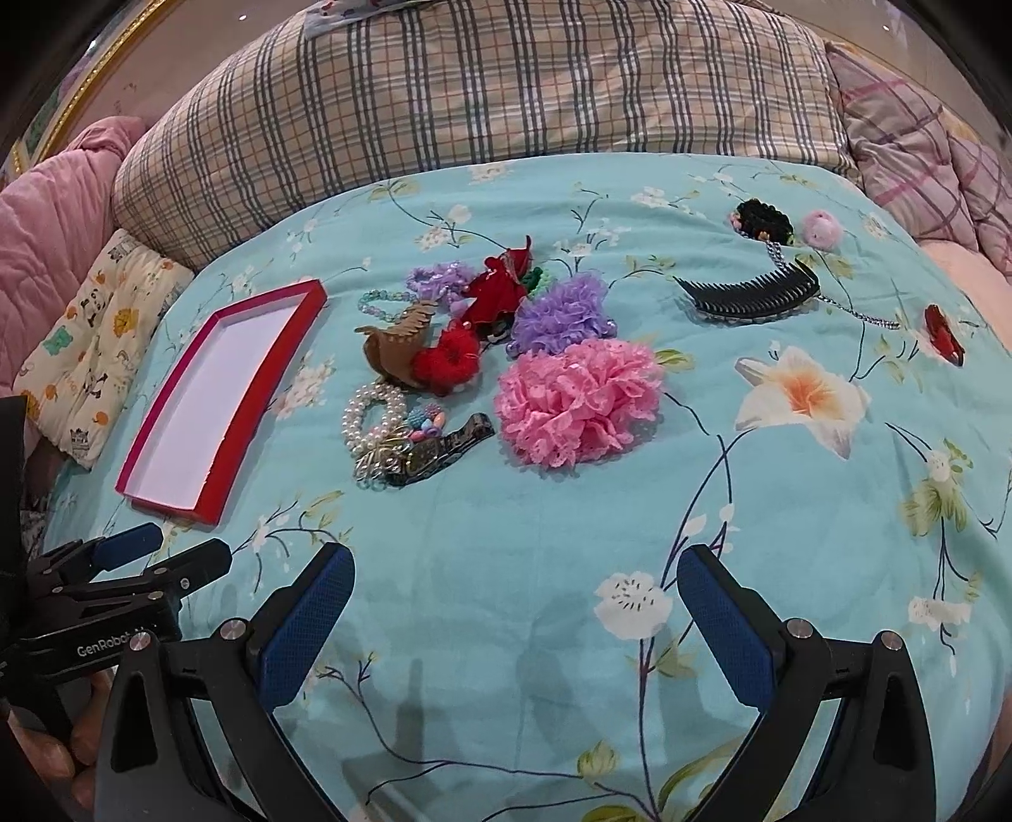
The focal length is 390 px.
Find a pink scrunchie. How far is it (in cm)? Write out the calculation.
Position in the image: (570, 406)
Edge pixels: (500, 420), (660, 384)
Apparent span = √((660 − 500)² + (420 − 384)²) = 164 px
Actual span ≈ 8.5 cm
Distance from the camera = focal length × actual span ÷ apparent span = 390 × 8.5 ÷ 164 = 20.2 cm
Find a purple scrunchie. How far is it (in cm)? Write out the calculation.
Position in the image: (567, 315)
Edge pixels: (511, 332), (602, 303)
Apparent span = √((602 − 511)² + (332 − 303)²) = 96 px
Actual span ≈ 6.5 cm
Distance from the camera = focal length × actual span ÷ apparent span = 390 × 6.5 ÷ 96 = 26.4 cm
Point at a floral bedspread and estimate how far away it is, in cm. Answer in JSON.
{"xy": [482, 680], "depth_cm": 14.5}
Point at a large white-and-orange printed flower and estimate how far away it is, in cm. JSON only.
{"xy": [796, 392], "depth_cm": 19.1}
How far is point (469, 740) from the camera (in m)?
0.13
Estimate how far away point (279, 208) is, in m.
0.48
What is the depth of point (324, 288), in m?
0.40
